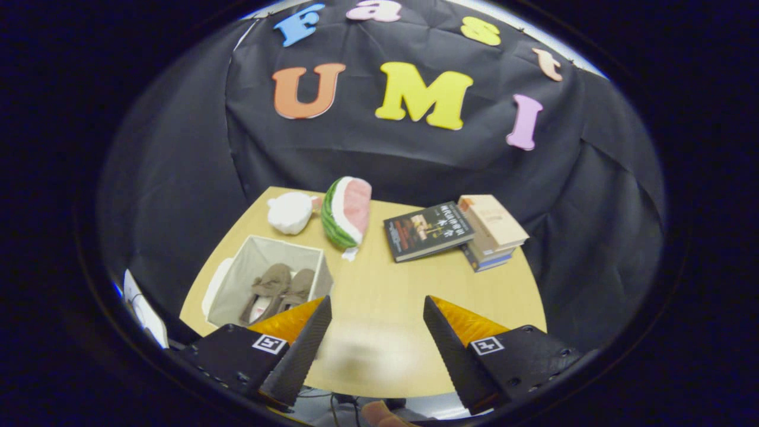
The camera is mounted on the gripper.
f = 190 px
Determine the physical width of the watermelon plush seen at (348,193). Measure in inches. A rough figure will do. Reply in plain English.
To fit around the watermelon plush seen at (348,193), the fingers should spread 6 in.
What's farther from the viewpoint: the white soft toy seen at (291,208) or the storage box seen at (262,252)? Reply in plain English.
Comparing the white soft toy seen at (291,208) with the storage box seen at (262,252), the object at greater depth is the white soft toy.
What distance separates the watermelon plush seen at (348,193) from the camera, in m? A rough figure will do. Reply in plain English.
The range from the camera to the watermelon plush seen at (348,193) is 0.61 m.
